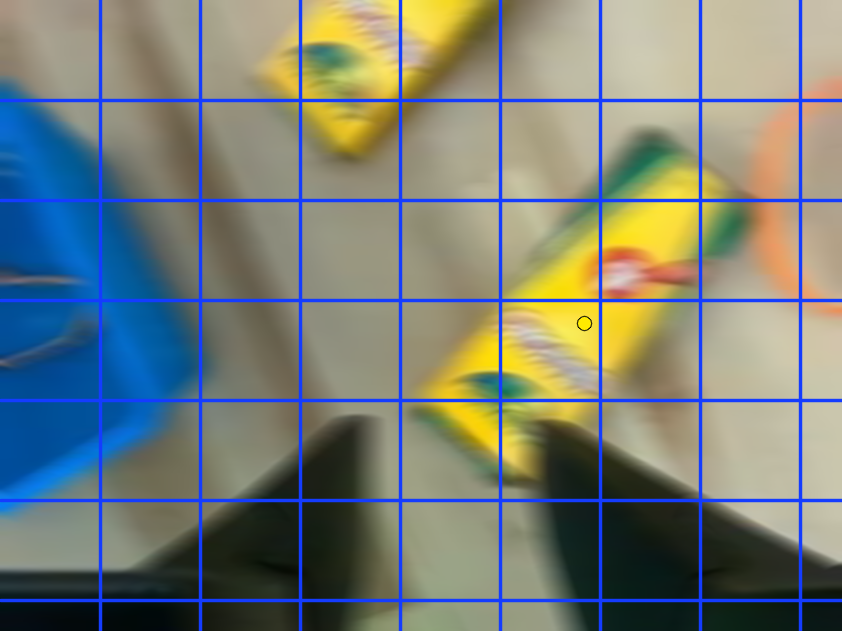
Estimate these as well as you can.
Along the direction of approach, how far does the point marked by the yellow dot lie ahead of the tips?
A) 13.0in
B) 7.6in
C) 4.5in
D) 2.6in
D
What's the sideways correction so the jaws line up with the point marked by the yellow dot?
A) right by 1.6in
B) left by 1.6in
A
